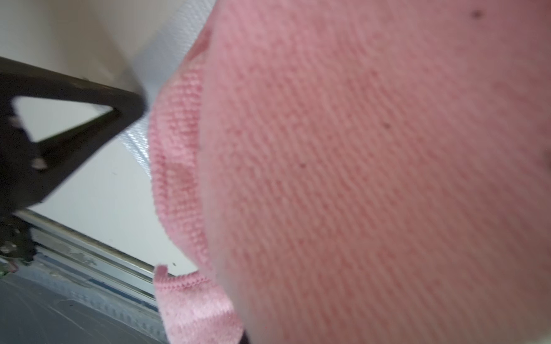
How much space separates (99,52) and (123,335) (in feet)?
1.19

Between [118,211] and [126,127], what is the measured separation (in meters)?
0.11

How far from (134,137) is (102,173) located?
57 millimetres

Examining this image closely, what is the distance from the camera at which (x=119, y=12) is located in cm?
12.2

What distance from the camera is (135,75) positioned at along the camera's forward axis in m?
0.14

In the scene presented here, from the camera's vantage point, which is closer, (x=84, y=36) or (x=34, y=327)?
(x=84, y=36)

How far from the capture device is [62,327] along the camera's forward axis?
0.35 meters

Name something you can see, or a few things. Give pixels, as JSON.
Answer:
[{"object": "cloth", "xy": [366, 158]}]

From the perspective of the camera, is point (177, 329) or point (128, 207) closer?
point (177, 329)

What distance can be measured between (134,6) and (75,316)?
16.32 inches

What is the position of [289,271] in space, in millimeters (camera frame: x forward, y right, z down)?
(64, 4, 28)

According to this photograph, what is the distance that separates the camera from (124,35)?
5.01 inches

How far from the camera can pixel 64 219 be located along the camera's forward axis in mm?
237

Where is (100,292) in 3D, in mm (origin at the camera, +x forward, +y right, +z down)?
(279, -227, 146)

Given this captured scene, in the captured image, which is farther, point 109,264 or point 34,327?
point 34,327

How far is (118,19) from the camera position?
0.12m

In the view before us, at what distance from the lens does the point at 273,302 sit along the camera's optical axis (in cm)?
6.2

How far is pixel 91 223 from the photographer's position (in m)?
0.23
